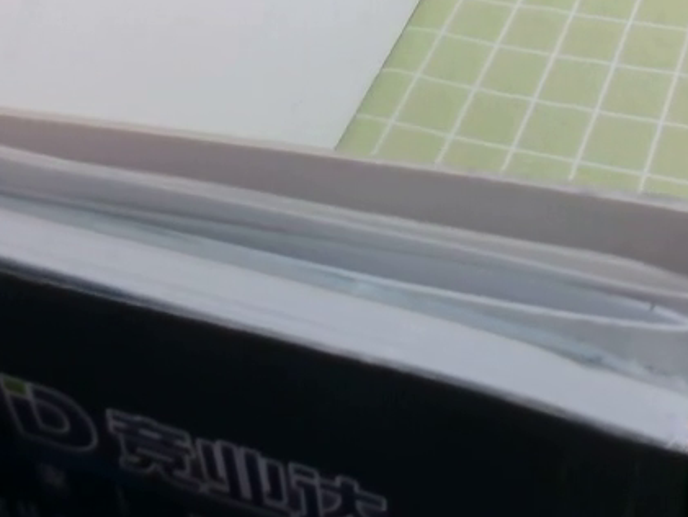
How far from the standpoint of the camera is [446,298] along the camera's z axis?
15.3 centimetres

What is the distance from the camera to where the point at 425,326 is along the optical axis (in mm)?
149

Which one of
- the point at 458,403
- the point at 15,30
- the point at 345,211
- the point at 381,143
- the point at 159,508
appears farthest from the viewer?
the point at 381,143

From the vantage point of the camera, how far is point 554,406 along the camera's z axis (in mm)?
136

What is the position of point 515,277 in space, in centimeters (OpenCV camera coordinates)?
(2.7, 0.3, 15.6)

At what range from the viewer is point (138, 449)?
19.1cm

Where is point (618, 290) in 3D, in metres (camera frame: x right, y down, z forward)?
(0.042, 0.005, 0.150)

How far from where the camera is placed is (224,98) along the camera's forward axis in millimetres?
497

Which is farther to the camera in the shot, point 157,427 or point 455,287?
point 157,427

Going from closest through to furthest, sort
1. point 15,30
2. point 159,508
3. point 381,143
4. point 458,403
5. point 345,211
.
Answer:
point 458,403 → point 345,211 → point 159,508 → point 15,30 → point 381,143

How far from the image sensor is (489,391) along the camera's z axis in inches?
5.50

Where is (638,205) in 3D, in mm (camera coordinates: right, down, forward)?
(48, -9, 161)

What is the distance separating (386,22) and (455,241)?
0.56 meters

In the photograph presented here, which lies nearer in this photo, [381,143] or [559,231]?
[559,231]

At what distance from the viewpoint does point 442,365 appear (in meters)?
0.14

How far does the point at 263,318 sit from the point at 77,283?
3.4cm

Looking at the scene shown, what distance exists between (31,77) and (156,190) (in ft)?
0.68

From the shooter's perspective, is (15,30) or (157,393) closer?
(157,393)

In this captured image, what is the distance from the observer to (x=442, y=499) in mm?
160

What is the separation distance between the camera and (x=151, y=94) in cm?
43.1

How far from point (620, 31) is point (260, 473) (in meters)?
0.60

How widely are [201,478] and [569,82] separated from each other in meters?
0.54
